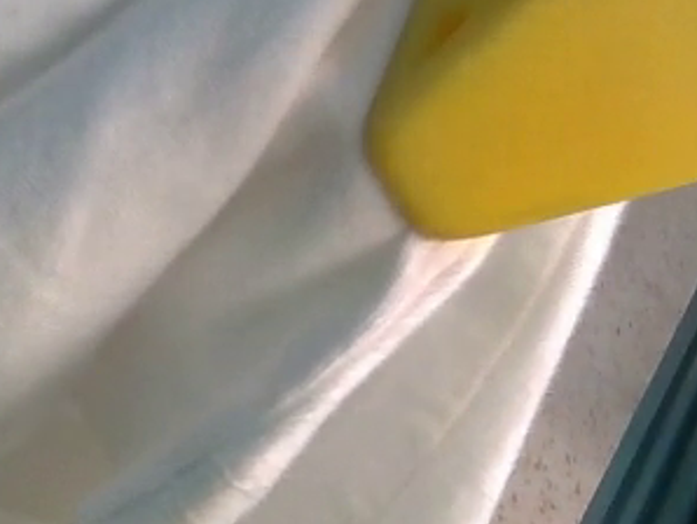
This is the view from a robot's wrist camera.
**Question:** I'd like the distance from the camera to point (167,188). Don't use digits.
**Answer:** four inches

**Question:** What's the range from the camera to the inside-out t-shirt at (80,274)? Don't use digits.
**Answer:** four inches

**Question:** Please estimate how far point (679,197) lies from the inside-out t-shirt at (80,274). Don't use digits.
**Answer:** twenty-one inches

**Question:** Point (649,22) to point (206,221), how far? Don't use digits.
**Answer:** two inches

